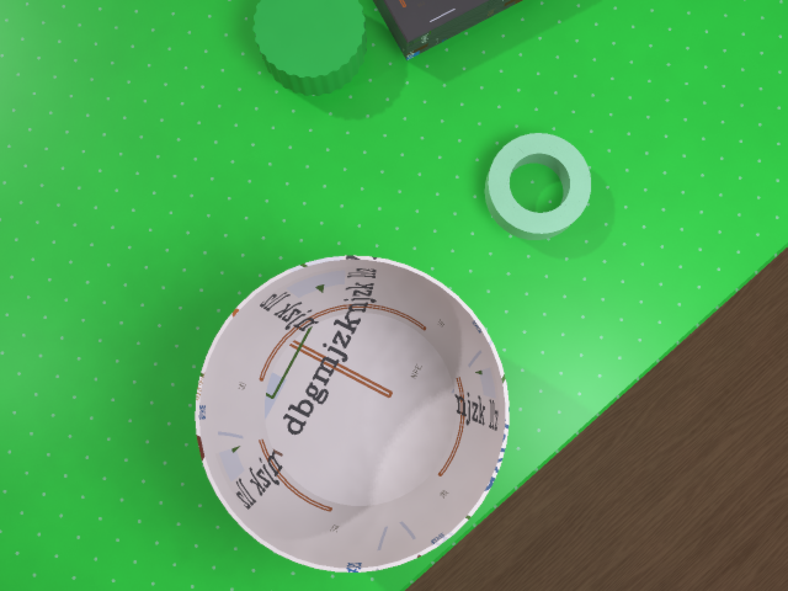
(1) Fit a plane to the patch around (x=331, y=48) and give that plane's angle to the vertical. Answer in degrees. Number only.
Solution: 90
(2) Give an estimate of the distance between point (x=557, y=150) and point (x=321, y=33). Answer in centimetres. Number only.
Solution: 13.8
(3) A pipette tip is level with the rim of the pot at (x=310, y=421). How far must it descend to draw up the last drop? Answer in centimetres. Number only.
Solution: 8.5
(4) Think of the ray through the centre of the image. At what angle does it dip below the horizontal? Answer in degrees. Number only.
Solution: 83
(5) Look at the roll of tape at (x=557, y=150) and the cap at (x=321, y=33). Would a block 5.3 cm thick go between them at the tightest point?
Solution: Yes.
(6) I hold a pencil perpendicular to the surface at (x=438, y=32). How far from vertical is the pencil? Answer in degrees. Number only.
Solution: 89
